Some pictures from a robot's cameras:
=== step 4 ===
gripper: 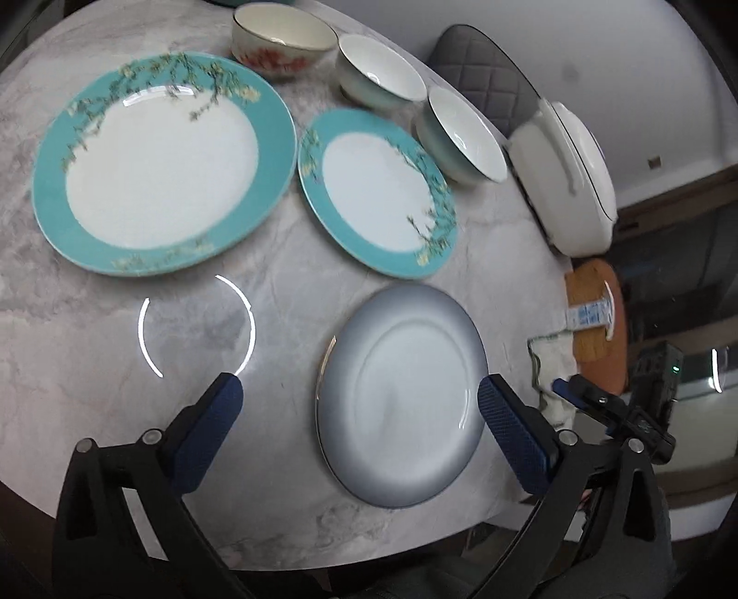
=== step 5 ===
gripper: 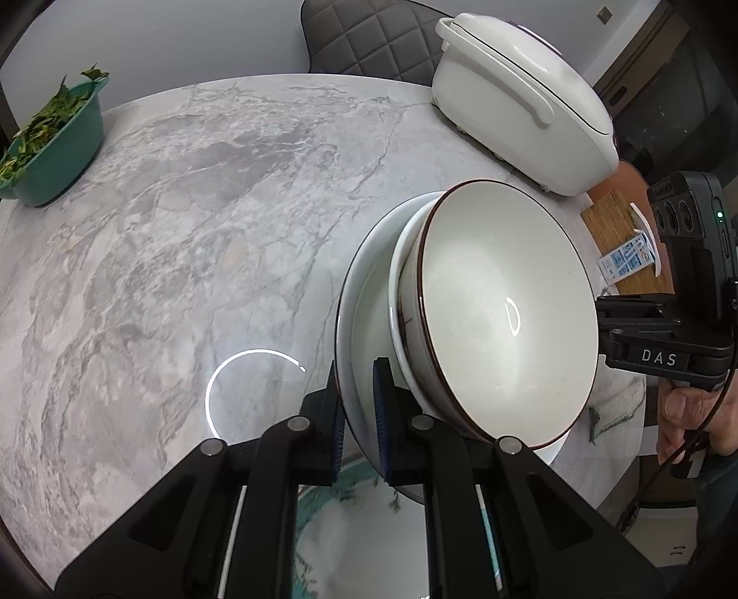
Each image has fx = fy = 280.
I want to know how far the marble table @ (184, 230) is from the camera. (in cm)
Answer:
Approximately 23.3 centimetres.
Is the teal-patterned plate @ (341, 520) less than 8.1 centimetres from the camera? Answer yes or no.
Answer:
no
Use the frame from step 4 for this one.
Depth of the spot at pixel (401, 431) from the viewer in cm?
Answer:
About 25.0 centimetres.
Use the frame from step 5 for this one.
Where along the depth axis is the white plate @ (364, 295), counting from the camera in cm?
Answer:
I'd say 12.1 centimetres.
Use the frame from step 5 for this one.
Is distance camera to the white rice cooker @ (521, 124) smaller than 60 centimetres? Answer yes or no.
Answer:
yes
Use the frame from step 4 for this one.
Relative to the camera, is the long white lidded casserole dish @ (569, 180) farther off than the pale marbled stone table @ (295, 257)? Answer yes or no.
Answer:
yes
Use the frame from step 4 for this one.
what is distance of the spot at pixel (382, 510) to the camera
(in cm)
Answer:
That's 22.2 centimetres.
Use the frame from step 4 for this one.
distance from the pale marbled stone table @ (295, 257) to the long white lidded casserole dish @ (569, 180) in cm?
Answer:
52.6 centimetres
